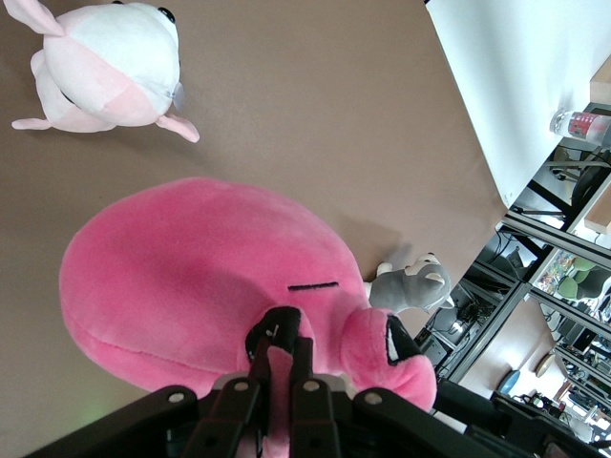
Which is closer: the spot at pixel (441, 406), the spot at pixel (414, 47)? The spot at pixel (441, 406).
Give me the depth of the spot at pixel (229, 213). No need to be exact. 199 mm.
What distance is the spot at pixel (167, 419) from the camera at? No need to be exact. 103 mm.
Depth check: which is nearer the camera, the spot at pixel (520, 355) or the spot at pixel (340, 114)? The spot at pixel (340, 114).
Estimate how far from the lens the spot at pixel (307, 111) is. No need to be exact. 597 mm.
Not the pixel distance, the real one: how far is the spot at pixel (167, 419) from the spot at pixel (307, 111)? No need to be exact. 555 mm.
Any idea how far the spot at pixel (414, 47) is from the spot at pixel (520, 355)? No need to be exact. 1936 mm.
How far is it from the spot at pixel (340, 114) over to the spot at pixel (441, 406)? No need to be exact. 482 mm.
